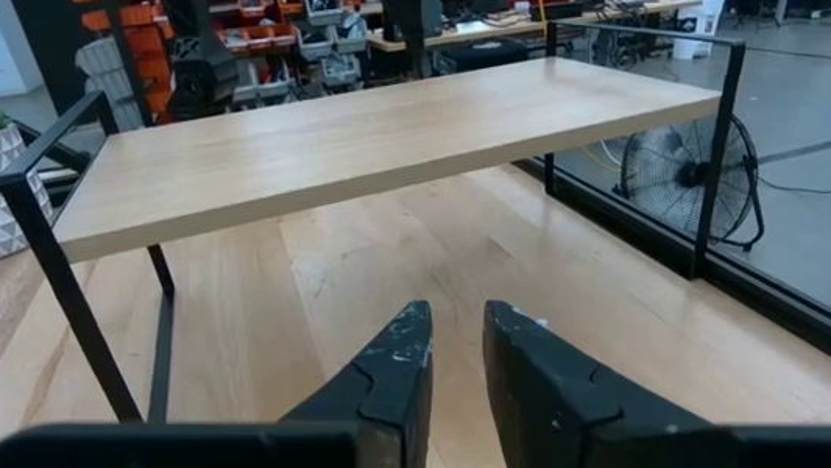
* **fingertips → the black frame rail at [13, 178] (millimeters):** 208
